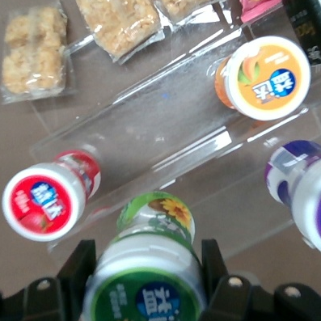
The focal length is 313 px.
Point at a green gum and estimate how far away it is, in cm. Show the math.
Pixel: (147, 265)
Endpoints: (97, 264), (200, 264)
Span in pixels = 200 - 97 = 103 px
Real span ~ 4.5 cm
Depth = focal length * real span / span in pixels = 313 * 4.5 / 103 = 13.7 cm
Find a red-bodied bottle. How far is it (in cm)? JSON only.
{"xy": [50, 195], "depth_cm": 22.1}
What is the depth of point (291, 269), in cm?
40.7
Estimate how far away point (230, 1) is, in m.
0.35
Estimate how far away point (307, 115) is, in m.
0.38
